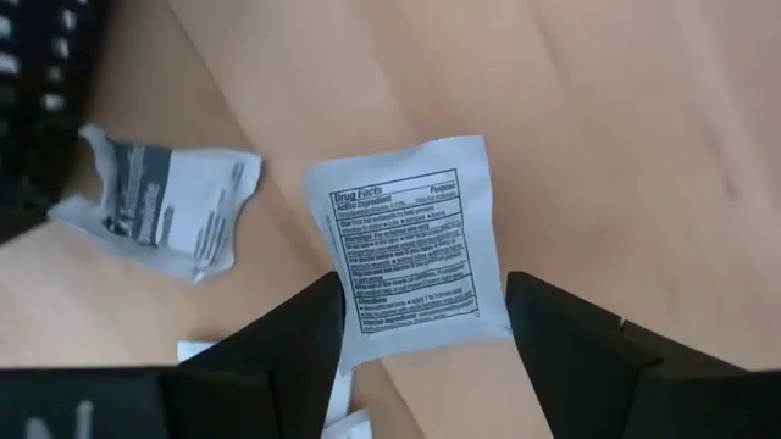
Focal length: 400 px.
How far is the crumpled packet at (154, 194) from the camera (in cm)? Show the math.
Physical span ≈ 3.5 cm
Edge pixels: (135, 258), (168, 149)
Apparent span = √((168 - 135)² + (258 - 149)²) = 114 px
Distance from the camera = focal length × physical span / apparent span = 400 × 3.5 / 114 = 12.3 cm
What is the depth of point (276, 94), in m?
0.118
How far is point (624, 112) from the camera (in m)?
0.123
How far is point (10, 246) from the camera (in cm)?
12.2
